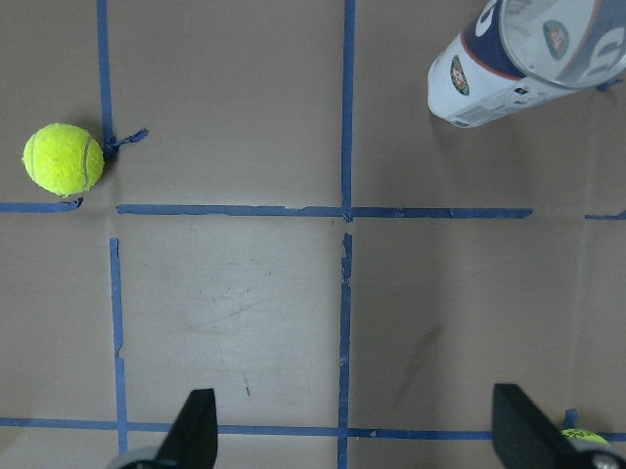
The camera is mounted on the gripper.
From the lens, point (338, 248) is about 46.1 cm away.
Along the camera's viewing axis, point (540, 283) is 45.9 cm out.
Point (359, 352) sits 47.5 cm from the camera.
Point (137, 423) appears at a camera distance of 49.4 cm.
Depth-wise, of point (304, 19) and point (15, 426), the nearer is point (304, 19).
The distance from point (338, 248) to point (5, 41) is 38.9 cm.
